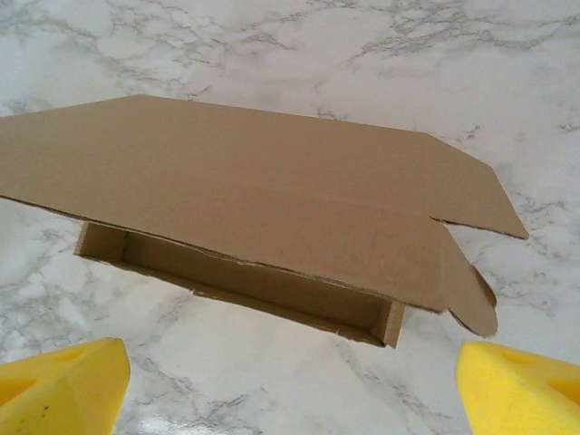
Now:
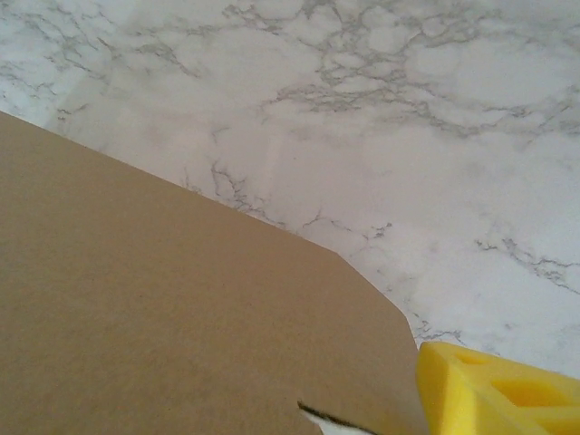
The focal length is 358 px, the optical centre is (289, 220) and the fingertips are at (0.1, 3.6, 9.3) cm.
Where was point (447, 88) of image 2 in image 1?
[503, 16]
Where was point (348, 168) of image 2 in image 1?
[432, 91]
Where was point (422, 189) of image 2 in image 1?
[500, 95]
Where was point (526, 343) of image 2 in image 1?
out of view
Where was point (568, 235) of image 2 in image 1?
out of view
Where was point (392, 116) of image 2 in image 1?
[461, 46]
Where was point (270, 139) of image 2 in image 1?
[362, 82]
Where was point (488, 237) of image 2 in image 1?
[569, 121]
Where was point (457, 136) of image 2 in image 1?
[521, 49]
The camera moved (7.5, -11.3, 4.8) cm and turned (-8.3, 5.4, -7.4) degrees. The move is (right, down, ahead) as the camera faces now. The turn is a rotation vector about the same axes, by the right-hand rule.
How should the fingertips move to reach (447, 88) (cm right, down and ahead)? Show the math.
Match in image 1: (503, 16)
Lens distortion: small
Without the rotation = (503, 16) rotated by (8.3, -5.4, 7.4) degrees = (505, -15)
Shift in y = -15 − 88 = -103 px
Pixels from centre = -15 − 220 = -235 px
Depth = (focal length × move down − pixels from centre × move ahead) / shift = (358 × (-11.3) − (-235) × 4.8) / (-103) = (-4045.4 − (-1128)) / (-103) = -2917.4 / (-103) = 28.3 cm
Right of the camera ≈ 12.6 cm
Down from the camera ≈ -10.6 cm
Offset = (right, down, depth) − fingertips = (12.6, -10.6, 28.3) − (0.1, 3.6, 9.3) = (12.5, -14.2, 19.0) cm
If I closed now, would that point be between the fingertips? no
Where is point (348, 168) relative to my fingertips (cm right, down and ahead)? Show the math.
Match in image 1: (432, 91)
Lens distortion: small
Without the rotation = (432, 91) rotated by (8.3, -5.4, 7.4) degrees = (421, 53)
Shift in y = 53 − 168 = -115 px
Pixels from centre = 53 − 220 = -167 px
Depth = (focal length × move down − pixels from centre × move ahead) / shift = (358 × (-11.3) − (-167) × 4.8) / (-115) = (-4045.4 − (-801.6)) / (-115) = -3243.8 / (-115) = 28.2 cm
Right of the camera = (x − centre x) × depth / focal length = (348 − 289) × 28.2 / 358 = 4.6 cm
Down from the camera = (y − centre y) × depth / focal length = (168 − 220) × 28.2 / 358 = -4.1 cm
Offset = (right, down, depth) − fingertips = (4.6, -4.1, 28.2) − (0.1, 3.6, 9.3) = (4.5, -7.7, 18.9) cm
If I closed now, would that point be between the fingertips? no
